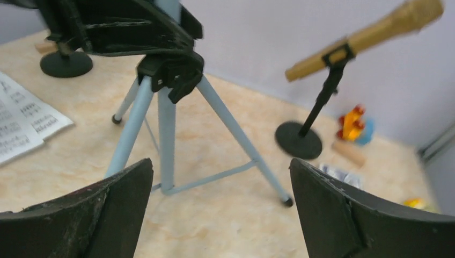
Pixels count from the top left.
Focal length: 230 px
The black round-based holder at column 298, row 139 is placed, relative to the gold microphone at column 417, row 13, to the left in this shot.
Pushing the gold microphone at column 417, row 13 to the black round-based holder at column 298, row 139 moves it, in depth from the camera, farther
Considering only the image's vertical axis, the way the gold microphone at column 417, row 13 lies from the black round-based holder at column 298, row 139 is up.
